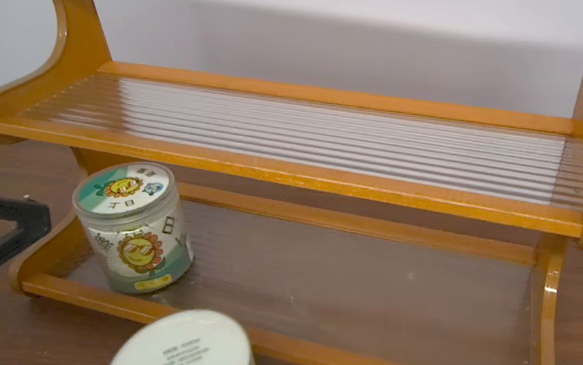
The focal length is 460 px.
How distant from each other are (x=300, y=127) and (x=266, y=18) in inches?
9.96

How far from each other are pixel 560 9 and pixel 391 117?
0.257 metres

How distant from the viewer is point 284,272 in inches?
19.68

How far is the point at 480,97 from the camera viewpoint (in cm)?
56.8

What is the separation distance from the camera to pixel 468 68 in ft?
1.829

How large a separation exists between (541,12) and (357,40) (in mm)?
215

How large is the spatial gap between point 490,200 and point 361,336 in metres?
0.187

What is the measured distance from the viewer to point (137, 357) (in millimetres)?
308

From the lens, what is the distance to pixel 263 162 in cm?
36.2

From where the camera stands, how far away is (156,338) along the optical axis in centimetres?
31.7

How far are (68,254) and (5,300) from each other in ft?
0.222

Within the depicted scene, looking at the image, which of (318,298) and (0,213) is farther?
(318,298)

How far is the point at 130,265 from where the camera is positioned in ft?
1.471

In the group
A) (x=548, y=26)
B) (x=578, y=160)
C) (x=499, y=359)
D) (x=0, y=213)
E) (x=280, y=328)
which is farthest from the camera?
(x=548, y=26)

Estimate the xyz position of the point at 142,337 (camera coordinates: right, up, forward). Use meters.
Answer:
(-0.096, -0.097, 0.320)

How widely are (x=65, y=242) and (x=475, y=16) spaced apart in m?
0.507

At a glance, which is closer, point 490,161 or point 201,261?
point 490,161

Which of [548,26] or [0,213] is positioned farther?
[548,26]

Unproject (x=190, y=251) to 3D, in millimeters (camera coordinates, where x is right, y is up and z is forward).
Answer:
(-100, -69, 501)

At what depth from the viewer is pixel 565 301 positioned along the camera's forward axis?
0.428 meters

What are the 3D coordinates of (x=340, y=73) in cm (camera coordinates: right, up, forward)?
(7.0, 13.1, 61.7)

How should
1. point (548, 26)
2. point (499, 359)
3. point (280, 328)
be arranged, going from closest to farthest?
point (499, 359) → point (280, 328) → point (548, 26)

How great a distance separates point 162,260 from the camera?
459mm
